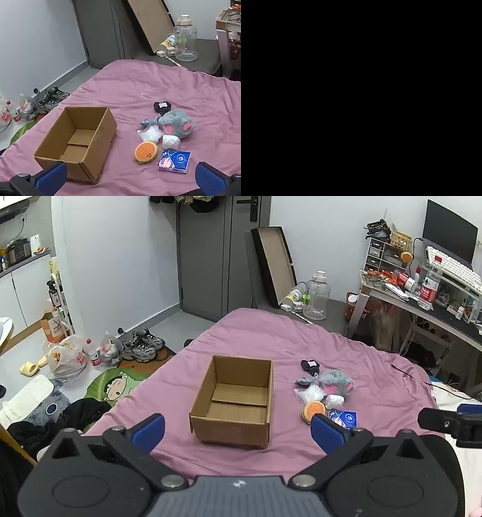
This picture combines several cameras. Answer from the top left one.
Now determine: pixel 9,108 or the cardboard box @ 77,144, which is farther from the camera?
pixel 9,108
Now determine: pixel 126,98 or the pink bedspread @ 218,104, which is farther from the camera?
pixel 126,98
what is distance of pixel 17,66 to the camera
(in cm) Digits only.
145.9
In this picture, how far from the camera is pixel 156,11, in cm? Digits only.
112.4
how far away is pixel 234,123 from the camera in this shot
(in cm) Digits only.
51.0
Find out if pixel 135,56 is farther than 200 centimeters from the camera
No
